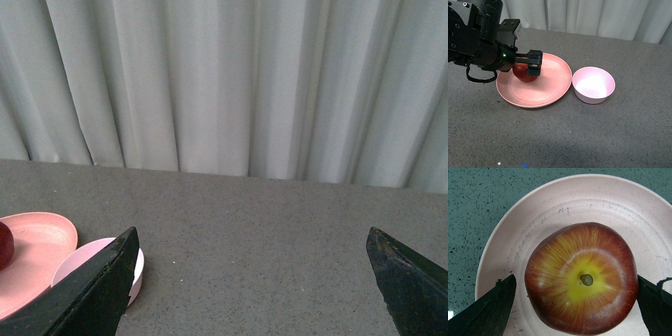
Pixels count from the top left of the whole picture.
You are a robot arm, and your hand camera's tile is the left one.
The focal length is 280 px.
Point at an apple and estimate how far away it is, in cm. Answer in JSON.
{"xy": [4, 245], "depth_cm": 43.7}
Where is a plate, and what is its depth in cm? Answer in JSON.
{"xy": [35, 245], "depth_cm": 48.3}
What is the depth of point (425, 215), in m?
0.551
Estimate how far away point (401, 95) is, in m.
0.566
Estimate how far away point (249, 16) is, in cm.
51.1
